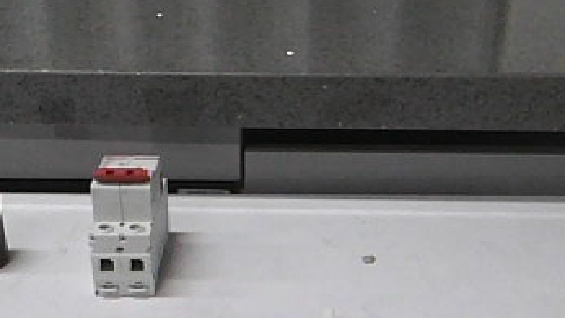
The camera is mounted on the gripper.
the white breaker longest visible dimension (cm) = 8
